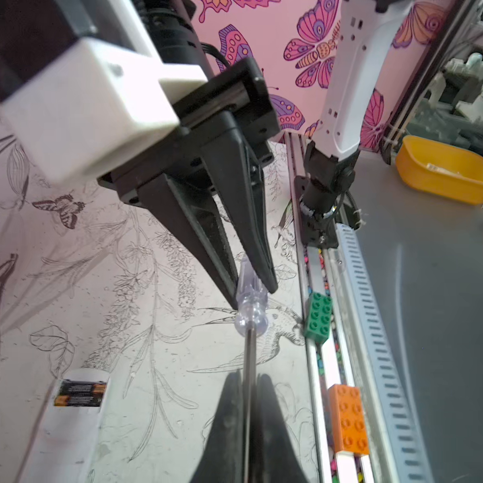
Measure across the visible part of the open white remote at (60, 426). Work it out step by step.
Physical size: about 5.9 cm
Endpoints: (40, 419), (98, 439)
Size in pixels = sqrt((98 - 40)^2 + (439 - 419)^2) = 61 px
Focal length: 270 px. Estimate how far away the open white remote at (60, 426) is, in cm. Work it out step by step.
Depth = focal length * physical size / size in pixels = 270 * 5.9 / 61 = 26.1 cm
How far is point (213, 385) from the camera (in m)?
0.330
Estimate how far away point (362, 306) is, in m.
0.440
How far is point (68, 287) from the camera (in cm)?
37.2
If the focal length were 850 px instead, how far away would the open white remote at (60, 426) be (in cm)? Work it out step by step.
Depth = focal length * physical size / size in pixels = 850 * 5.9 / 61 = 82.2 cm
